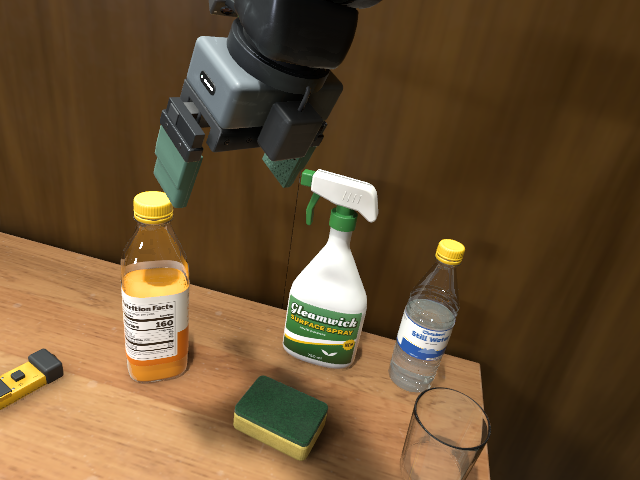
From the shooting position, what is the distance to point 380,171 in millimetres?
633

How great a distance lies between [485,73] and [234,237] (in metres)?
0.422

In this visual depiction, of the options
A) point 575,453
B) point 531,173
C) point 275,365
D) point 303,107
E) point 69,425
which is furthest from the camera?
point 575,453

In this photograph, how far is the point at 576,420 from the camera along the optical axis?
73.2 cm

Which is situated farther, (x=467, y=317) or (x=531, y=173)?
(x=467, y=317)

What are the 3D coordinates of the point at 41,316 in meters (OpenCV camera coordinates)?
(-0.392, 0.108, 0.661)

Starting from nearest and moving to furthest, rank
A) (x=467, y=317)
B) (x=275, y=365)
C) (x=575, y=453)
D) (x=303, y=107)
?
1. (x=303, y=107)
2. (x=275, y=365)
3. (x=467, y=317)
4. (x=575, y=453)

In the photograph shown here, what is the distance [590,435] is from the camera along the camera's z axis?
2.422 feet

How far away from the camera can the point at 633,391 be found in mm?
686

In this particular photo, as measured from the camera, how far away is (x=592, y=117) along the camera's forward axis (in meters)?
0.544

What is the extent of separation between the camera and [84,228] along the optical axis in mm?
800

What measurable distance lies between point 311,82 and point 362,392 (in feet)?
1.472

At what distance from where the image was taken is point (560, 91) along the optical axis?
540 mm

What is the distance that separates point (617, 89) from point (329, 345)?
458mm

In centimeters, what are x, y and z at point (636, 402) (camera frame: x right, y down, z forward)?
(46.7, 24.0, 69.3)

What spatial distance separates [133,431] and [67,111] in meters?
0.479

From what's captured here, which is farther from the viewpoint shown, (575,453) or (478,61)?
(575,453)

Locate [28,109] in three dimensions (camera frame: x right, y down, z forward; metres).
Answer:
(-0.448, -0.201, 0.723)

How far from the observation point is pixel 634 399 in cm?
69.2

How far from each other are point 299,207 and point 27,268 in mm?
452

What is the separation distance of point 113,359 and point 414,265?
0.429m

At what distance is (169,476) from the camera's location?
0.484 metres
